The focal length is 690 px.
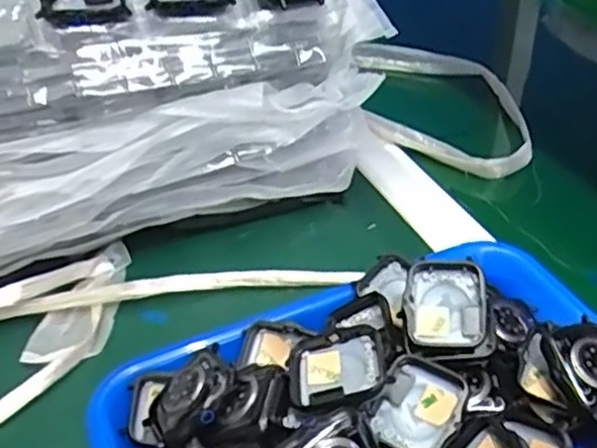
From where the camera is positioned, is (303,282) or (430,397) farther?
(303,282)

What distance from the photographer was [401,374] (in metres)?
0.31

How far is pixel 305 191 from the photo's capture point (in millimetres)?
465

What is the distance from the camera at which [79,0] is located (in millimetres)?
393

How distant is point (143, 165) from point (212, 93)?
0.06 m

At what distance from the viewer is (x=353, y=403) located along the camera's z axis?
0.946 ft

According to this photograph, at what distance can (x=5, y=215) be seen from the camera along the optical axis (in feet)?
1.31

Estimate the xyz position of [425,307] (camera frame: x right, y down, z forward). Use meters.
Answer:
(0.062, 0.041, 0.332)

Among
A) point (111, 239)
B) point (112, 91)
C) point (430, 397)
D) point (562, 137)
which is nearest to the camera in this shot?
point (430, 397)

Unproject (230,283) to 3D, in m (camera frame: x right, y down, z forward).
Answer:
(-0.041, 0.036, 0.417)

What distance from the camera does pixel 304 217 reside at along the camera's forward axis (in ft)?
1.54

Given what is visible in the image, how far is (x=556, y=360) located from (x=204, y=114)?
0.23 metres

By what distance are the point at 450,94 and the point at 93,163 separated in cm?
33.3

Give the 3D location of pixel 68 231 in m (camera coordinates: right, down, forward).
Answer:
(-0.138, 0.005, 0.418)

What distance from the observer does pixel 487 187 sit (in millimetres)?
506

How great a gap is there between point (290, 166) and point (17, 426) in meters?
0.22

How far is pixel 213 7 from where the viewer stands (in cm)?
39.1

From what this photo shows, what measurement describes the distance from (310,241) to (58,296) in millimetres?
160

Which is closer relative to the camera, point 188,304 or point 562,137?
point 188,304

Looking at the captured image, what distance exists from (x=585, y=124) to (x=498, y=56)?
0.663 ft

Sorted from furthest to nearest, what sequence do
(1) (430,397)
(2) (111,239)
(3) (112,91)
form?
(2) (111,239)
(3) (112,91)
(1) (430,397)

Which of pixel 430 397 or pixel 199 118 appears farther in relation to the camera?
pixel 199 118

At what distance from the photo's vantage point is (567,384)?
0.995 feet
